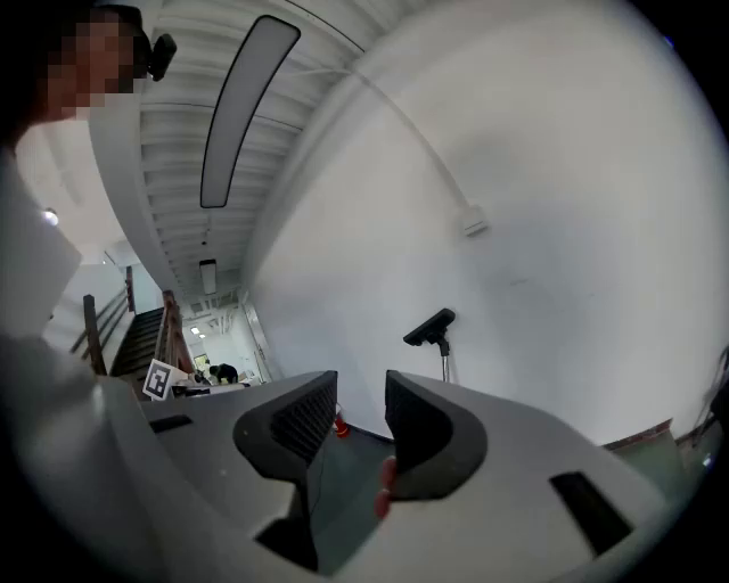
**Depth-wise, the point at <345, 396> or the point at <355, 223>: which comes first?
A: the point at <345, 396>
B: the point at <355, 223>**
B

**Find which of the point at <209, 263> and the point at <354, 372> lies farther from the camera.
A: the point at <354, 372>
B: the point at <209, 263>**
B

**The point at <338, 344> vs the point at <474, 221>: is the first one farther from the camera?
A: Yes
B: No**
A

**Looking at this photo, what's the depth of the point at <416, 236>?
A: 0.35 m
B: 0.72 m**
B

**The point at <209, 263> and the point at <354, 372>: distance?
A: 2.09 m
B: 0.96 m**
A

